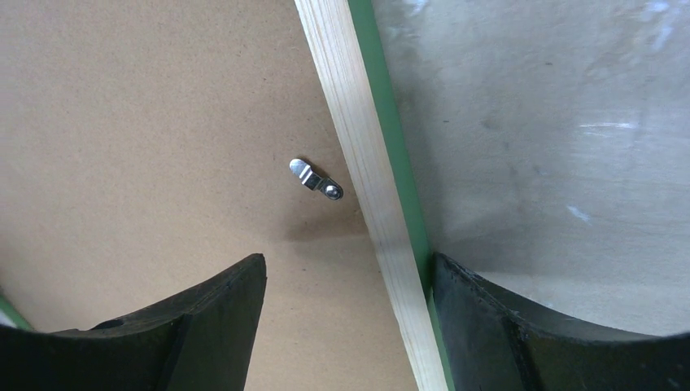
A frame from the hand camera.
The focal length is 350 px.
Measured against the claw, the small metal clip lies left.
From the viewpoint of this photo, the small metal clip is 147 millimetres away.
